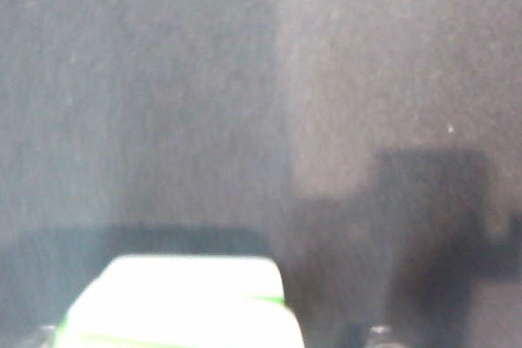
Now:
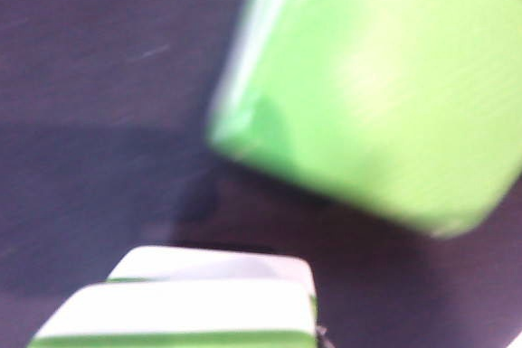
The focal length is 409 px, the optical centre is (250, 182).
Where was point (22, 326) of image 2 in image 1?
out of view
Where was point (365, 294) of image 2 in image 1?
out of view
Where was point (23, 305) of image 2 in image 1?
out of view
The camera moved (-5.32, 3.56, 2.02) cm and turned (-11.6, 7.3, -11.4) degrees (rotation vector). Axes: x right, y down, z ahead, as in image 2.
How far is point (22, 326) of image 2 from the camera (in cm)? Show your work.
Match in image 1: out of view, so can't triangulate
Depth ≈ 12.5 cm
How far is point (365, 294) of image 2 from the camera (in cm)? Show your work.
Match in image 1: out of view, so can't triangulate
Depth ≈ 12.9 cm
